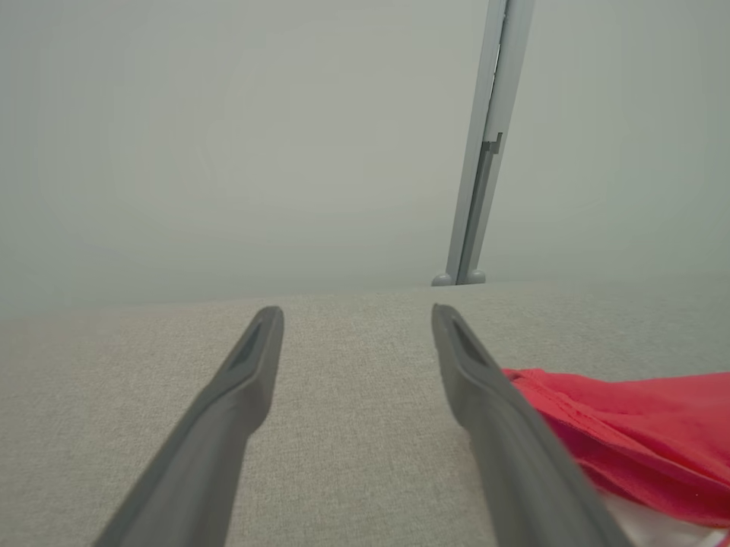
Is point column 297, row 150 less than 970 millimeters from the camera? Yes
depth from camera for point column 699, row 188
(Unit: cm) 77.7 centimeters
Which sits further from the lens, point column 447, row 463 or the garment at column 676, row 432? Point column 447, row 463
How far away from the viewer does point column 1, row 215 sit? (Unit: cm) 53.0 centimeters
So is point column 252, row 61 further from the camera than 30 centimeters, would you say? Yes
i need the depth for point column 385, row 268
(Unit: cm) 71.6 centimeters
